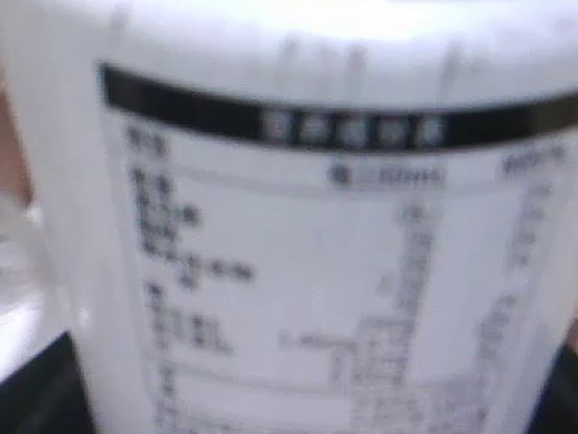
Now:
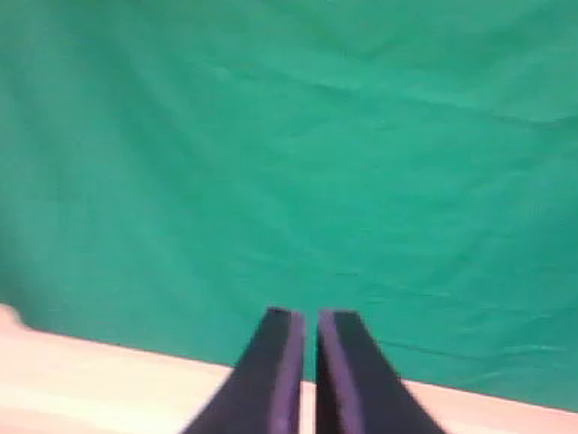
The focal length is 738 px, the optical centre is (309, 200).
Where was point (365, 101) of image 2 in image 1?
out of view
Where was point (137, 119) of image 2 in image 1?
out of view
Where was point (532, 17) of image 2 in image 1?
out of view
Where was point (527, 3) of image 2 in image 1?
out of view
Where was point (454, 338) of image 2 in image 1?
out of view
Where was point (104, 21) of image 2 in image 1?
out of view
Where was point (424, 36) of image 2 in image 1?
out of view
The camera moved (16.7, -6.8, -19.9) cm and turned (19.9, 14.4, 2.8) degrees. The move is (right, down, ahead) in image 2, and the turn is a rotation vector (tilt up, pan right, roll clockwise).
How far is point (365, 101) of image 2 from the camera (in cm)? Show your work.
Same point in image 1: out of view, so can't triangulate
Depth ≈ 89.0 cm
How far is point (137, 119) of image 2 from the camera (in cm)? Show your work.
Same point in image 1: out of view, so can't triangulate
Depth ≈ 96.0 cm
